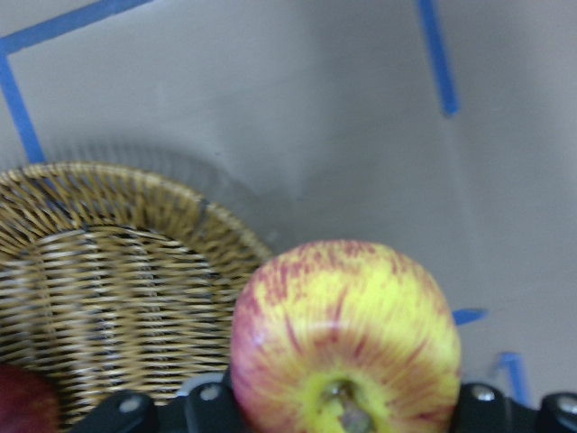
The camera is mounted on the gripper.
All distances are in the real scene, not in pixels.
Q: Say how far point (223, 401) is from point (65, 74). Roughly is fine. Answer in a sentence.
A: The actual distance between point (223, 401) and point (65, 74) is close to 9 inches.
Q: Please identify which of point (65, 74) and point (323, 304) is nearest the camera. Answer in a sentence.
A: Of point (65, 74) and point (323, 304), the one in front from the camera's view is point (323, 304).
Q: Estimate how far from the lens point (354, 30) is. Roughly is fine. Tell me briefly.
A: The camera depth at point (354, 30) is 10 inches.
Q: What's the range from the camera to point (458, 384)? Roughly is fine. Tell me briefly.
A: The range from the camera to point (458, 384) is 4 inches.
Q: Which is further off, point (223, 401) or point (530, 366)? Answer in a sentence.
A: Of point (223, 401) and point (530, 366), the more remote from the camera is point (530, 366).
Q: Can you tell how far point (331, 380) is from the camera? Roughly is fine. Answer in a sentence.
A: From the viewpoint of this photo, point (331, 380) is 4 inches away.
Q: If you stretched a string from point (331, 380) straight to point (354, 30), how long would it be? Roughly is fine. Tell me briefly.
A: The distance separating point (331, 380) and point (354, 30) is roughly 8 inches.
